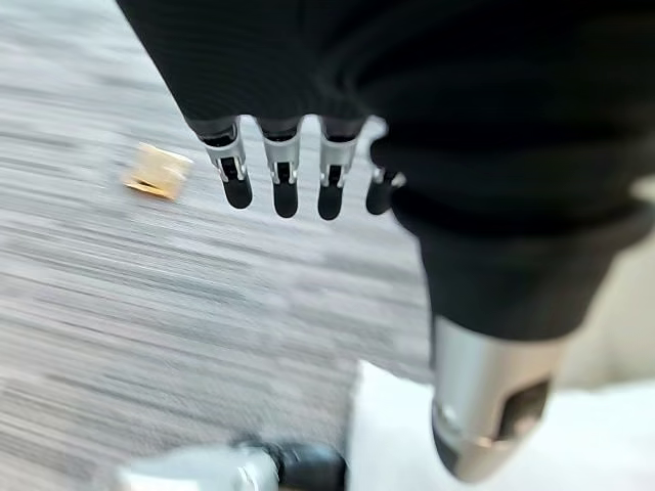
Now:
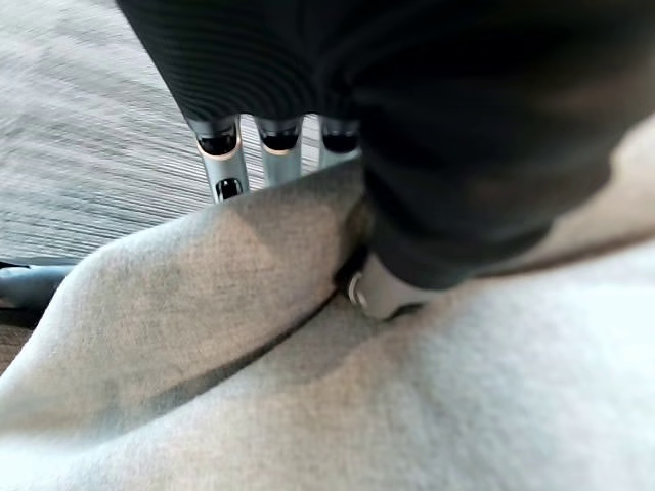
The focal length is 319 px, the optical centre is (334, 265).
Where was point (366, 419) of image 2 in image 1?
out of view
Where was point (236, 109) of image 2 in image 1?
on the gripper
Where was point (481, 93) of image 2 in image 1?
on the gripper
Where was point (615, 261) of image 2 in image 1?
out of view
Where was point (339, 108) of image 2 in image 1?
on the gripper
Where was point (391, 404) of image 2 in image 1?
out of view
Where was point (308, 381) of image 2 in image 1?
out of view
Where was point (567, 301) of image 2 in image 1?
out of view
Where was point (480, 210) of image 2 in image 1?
on the gripper
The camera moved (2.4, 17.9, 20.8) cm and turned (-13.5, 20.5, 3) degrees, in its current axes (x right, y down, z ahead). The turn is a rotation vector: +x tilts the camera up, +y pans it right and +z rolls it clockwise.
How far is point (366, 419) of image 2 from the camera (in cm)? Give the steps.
Match in image 1: out of view, so can't triangulate
Depth ~ 10.1 cm
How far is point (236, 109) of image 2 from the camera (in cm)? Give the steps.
Match in image 1: it moves with the camera, so can't triangulate
Depth ~ 8.8 cm
